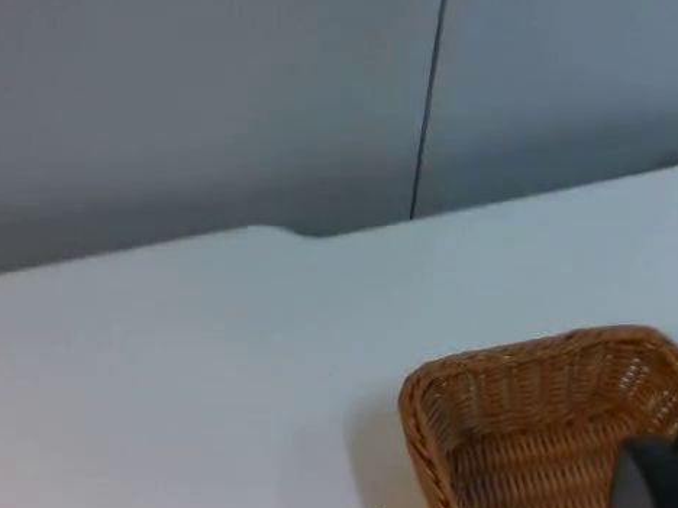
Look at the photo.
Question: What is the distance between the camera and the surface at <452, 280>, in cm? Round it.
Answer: About 70 centimetres from the camera.

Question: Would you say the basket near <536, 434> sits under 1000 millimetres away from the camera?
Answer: yes

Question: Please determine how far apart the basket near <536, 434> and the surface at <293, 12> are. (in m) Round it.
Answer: Just about 0.34 metres.

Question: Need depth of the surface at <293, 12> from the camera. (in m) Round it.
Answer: 0.63 metres from the camera.

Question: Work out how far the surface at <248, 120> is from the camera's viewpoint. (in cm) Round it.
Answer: I'd estimate 70 centimetres.

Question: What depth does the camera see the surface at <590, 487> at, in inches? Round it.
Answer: Somewhere near 4 inches.

